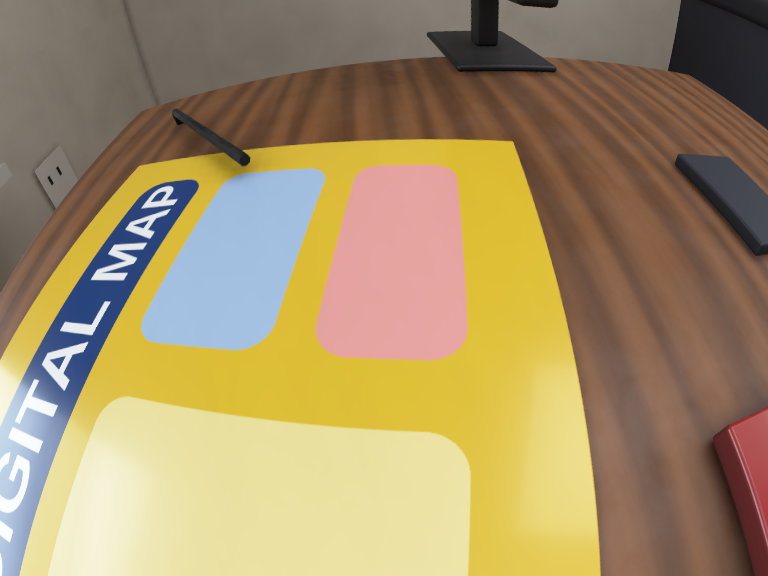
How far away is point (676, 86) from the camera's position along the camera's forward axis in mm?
506

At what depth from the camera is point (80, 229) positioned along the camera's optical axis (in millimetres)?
333

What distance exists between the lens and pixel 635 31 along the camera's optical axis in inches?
70.87

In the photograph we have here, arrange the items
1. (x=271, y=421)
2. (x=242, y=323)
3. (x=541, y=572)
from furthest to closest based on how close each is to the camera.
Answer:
(x=242, y=323), (x=271, y=421), (x=541, y=572)

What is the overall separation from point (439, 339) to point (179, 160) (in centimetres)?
35.8

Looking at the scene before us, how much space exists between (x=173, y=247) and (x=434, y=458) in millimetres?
247

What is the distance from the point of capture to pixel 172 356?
215 mm

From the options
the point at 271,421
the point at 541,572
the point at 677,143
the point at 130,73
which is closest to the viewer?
the point at 541,572

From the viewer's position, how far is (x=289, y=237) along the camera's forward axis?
277mm

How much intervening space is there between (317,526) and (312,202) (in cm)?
23.1

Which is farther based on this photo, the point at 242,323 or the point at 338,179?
the point at 338,179

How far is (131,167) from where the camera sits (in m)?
0.41

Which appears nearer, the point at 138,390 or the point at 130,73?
the point at 138,390

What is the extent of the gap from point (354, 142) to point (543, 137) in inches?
7.49

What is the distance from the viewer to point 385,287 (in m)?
0.24

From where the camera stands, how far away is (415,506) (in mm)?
153

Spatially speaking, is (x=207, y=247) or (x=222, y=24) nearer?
(x=207, y=247)

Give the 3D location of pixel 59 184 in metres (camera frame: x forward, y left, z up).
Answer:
(1.185, 1.290, 0.411)

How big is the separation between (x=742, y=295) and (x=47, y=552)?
1.558 ft

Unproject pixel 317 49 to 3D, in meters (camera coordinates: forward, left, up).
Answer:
(1.902, 0.364, 1.306)

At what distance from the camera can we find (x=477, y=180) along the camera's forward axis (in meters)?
0.31

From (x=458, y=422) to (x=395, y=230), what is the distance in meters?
0.14

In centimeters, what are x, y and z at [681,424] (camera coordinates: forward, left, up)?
(16.1, -15.7, -7.2)
